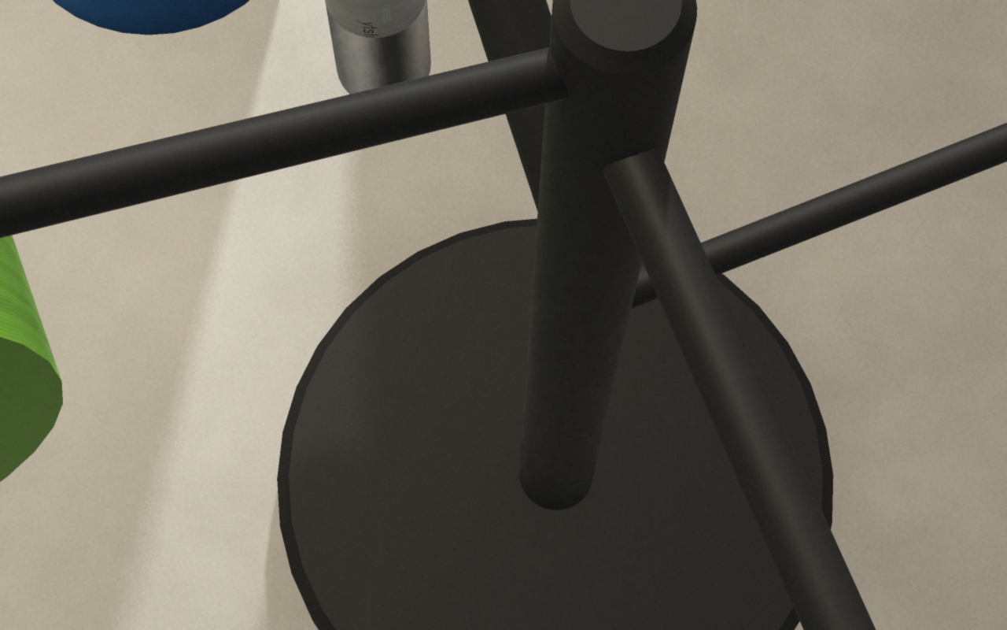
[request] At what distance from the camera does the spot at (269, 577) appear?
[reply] About 44.9 cm
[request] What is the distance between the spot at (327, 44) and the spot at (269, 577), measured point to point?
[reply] About 13.9 cm
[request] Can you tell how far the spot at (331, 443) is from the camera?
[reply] About 44.5 cm
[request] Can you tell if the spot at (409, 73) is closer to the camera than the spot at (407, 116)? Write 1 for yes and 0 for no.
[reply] 0
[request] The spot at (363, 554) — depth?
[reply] About 43.6 cm
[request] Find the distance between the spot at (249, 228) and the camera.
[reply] About 47.6 cm
